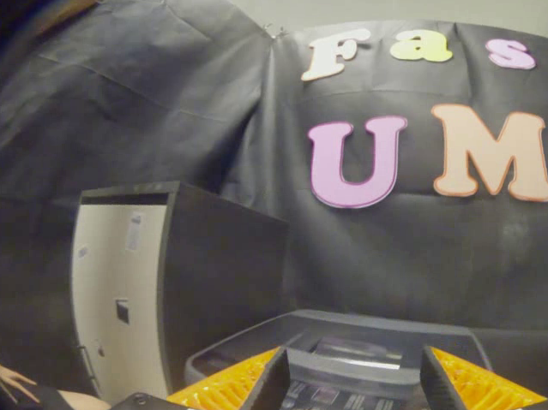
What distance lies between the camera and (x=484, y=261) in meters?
0.502

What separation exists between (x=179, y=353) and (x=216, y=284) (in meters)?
0.134

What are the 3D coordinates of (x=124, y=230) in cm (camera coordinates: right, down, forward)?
(-23.6, 3.4, 39.1)

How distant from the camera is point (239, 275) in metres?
0.459

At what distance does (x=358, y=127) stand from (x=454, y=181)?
1.092 feet

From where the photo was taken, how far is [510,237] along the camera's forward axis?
0.475 metres

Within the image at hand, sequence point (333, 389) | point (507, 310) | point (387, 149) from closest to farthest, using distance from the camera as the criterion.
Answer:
point (333, 389), point (507, 310), point (387, 149)

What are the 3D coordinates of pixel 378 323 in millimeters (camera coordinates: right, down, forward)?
(179, 246, 438)

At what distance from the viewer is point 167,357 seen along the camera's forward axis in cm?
31.1

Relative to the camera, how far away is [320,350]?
13.73 inches

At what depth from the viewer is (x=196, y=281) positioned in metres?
0.378

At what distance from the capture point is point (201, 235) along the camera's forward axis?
0.390 metres

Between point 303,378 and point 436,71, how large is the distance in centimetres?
94.7

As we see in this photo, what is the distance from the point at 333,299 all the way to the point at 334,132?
1.813 ft

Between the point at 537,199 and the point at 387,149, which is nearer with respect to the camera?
the point at 537,199

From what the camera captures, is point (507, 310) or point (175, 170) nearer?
point (507, 310)

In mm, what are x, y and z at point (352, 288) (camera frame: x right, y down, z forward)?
(196, 251, 679)

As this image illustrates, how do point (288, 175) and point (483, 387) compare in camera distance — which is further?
point (288, 175)

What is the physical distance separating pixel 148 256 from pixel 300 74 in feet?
3.014

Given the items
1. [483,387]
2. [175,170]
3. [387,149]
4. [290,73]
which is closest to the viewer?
[483,387]

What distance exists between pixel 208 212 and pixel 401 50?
0.881 metres

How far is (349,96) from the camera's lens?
811 mm

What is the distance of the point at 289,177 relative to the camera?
878mm
